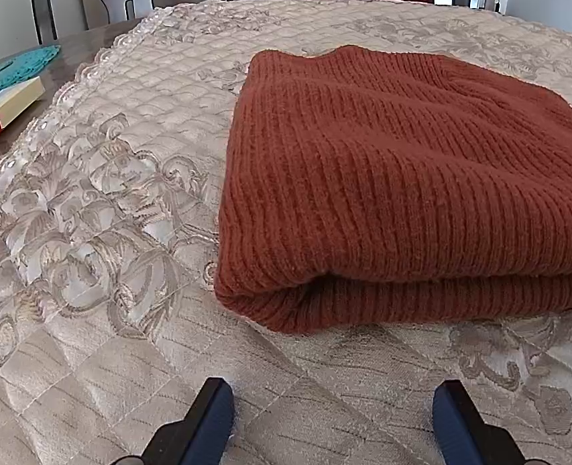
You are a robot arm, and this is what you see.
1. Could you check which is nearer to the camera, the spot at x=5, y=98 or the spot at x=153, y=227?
The spot at x=153, y=227
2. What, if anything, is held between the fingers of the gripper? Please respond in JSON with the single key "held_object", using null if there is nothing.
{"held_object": null}
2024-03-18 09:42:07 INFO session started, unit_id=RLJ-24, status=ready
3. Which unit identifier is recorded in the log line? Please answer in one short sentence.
The recorded unit identifier is RLJ-24.
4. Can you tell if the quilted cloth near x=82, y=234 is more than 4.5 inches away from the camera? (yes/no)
Yes
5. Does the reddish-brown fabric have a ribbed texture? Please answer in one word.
Yes
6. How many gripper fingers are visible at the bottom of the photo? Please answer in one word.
Two
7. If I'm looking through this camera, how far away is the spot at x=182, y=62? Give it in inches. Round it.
13 inches
